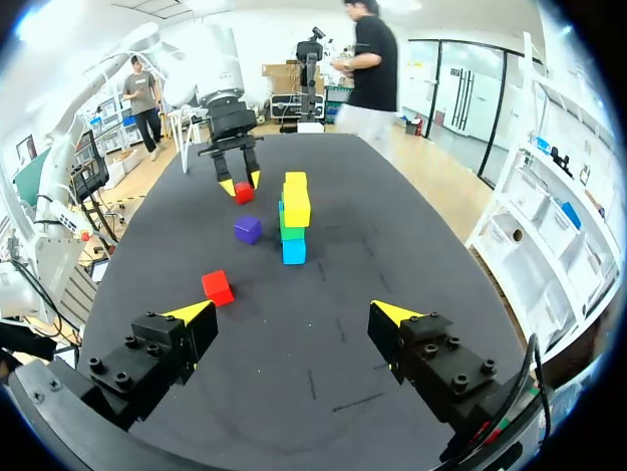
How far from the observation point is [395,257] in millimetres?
320

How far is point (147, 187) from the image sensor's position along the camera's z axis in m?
1.835

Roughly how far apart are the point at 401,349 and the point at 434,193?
8.051 ft

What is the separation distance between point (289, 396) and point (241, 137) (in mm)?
415

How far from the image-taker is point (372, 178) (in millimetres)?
507

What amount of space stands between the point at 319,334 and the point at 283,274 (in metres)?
0.098

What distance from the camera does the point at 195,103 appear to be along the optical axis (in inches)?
12.07

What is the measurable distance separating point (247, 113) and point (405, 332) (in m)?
0.364

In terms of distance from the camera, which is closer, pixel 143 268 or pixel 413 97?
pixel 143 268

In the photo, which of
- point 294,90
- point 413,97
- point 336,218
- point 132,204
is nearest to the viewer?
point 336,218

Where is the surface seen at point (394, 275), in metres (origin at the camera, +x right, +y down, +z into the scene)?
(0.120, 0.059, 0.293)

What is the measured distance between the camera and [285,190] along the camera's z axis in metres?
0.273

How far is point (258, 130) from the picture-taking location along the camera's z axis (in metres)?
3.190

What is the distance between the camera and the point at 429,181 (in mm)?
2260

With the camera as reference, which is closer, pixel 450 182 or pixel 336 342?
pixel 336 342

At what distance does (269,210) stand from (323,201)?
108mm

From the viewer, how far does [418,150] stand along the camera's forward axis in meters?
3.089

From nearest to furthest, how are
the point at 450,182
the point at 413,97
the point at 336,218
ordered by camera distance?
the point at 336,218 → the point at 450,182 → the point at 413,97

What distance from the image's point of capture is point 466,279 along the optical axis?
11.35 inches

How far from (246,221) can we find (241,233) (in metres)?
0.020

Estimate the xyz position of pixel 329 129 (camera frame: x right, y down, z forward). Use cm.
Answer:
(31.0, -191.1, 348.0)

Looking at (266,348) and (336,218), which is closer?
(266,348)

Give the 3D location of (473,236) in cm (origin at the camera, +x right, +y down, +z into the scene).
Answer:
(121.9, 1.6, 128.2)
